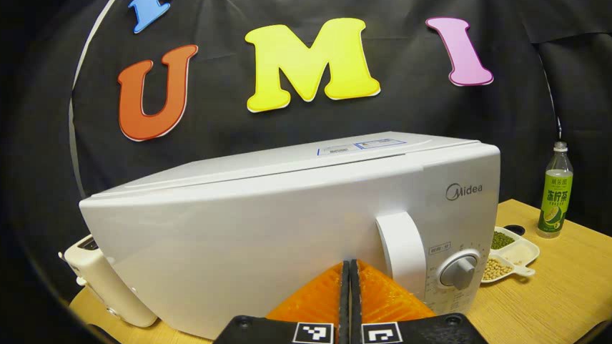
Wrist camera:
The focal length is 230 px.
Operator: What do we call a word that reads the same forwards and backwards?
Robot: A word that reads the same in both directions is called a palindrome.
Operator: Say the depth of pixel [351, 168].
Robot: around 13.4 cm
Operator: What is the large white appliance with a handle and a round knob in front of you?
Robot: A microwave oven
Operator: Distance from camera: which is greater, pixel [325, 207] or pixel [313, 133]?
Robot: pixel [313, 133]
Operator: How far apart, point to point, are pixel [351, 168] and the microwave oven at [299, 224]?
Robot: around 5.0 cm
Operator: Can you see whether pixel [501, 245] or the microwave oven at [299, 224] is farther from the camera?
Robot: pixel [501, 245]
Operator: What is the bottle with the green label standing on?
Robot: A wooden table
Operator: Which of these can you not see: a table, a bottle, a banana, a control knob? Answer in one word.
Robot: Banana
